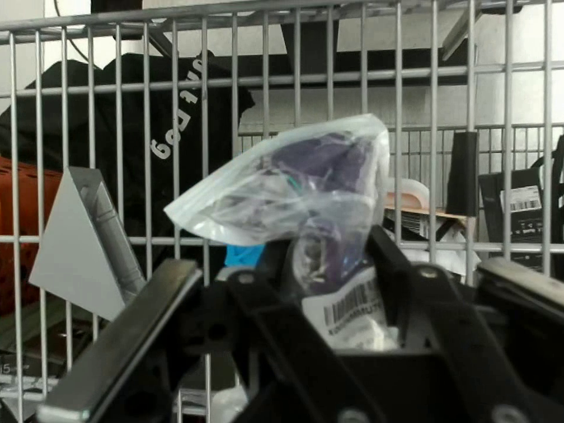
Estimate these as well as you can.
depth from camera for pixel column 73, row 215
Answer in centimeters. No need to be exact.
25 cm

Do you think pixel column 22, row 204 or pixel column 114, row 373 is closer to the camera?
pixel column 114, row 373

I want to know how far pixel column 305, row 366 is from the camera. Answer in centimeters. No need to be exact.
8 cm

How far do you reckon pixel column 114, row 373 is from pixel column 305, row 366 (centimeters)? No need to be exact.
4 cm

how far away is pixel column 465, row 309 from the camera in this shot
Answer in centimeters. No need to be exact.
10 cm

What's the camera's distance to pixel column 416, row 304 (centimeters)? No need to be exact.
11 cm

